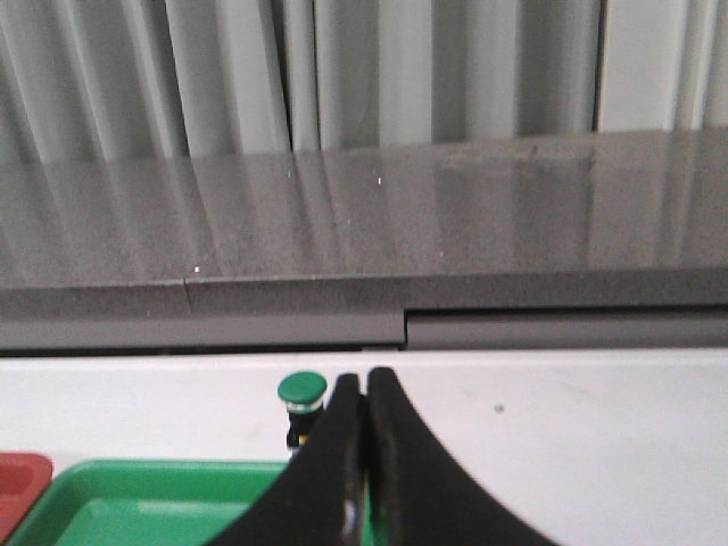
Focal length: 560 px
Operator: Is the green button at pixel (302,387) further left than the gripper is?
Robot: Yes.
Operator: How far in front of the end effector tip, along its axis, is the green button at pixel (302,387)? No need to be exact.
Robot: Approximately 11 inches.
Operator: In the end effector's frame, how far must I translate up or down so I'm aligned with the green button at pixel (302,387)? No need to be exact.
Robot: 7 inches down.
